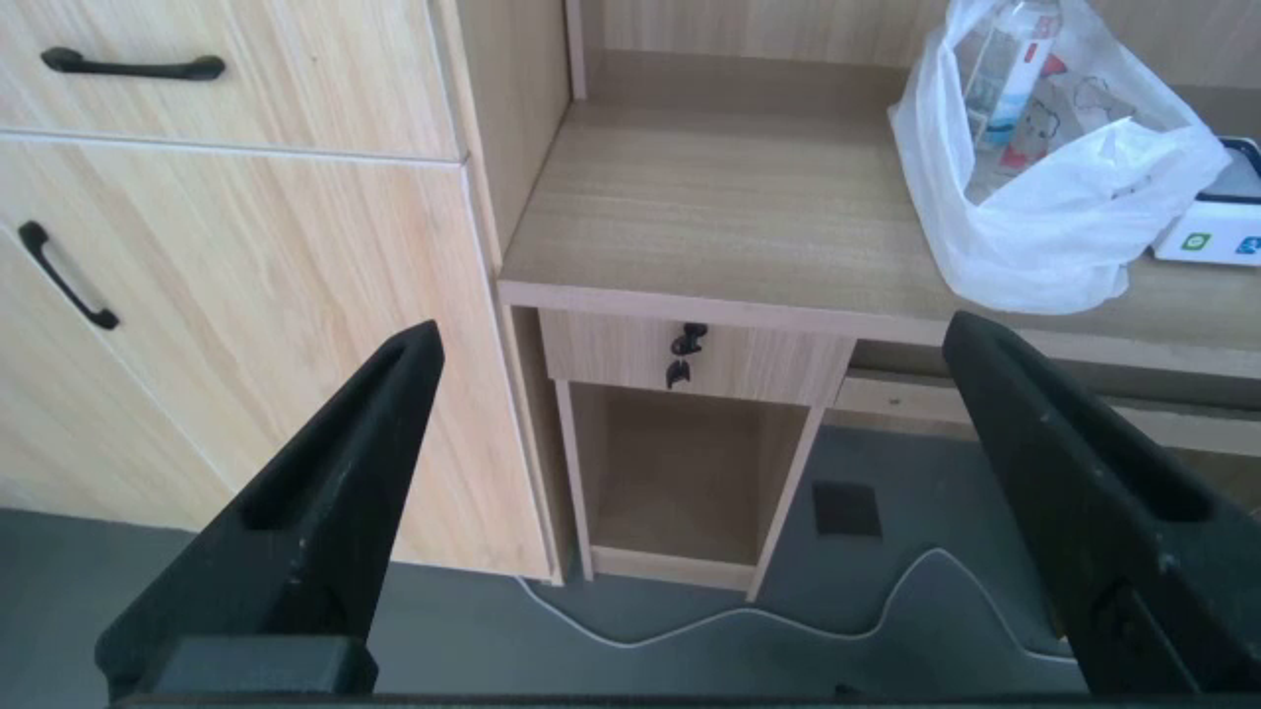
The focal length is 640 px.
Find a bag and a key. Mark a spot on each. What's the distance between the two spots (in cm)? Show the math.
Bag: at (1043, 178), depth: about 42.8 cm
Key: at (678, 359), depth: about 54.0 cm
Gap in the image plane: about 26.5 cm
Depth gap = 54.0 - 42.8 = 11.2 cm
Total distance = sqrt(gap in the image plane^2 + depth gap^2) = sqrt(26.5^2 + 11.2^2) = 28.8 cm
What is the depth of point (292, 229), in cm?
48.1
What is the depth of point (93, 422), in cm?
69.3
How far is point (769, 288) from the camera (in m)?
0.503
